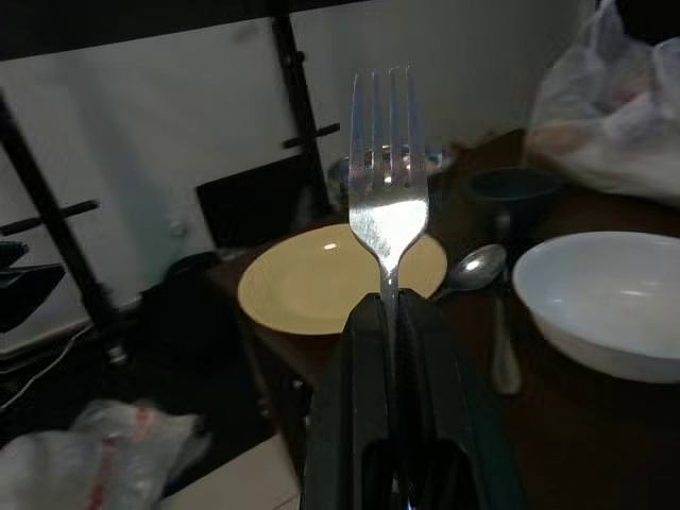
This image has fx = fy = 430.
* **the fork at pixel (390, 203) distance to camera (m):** 0.12
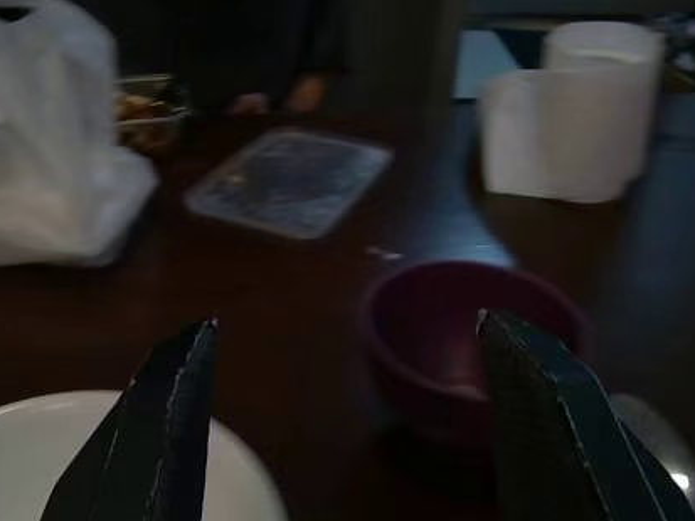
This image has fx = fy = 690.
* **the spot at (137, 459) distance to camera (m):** 0.07
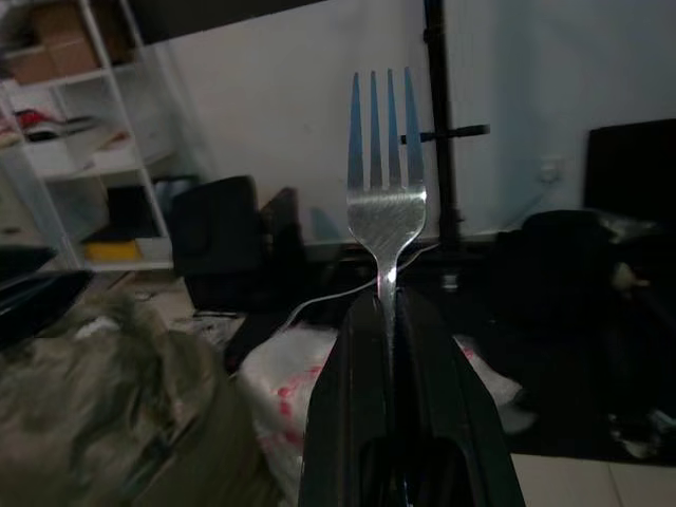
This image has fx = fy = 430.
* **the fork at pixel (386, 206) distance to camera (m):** 0.12
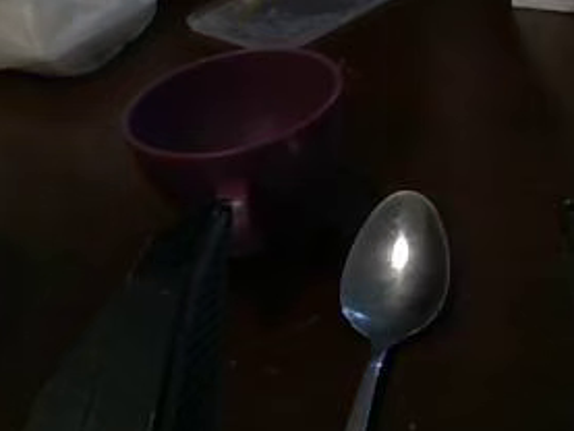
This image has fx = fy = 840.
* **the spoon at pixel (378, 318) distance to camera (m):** 0.30
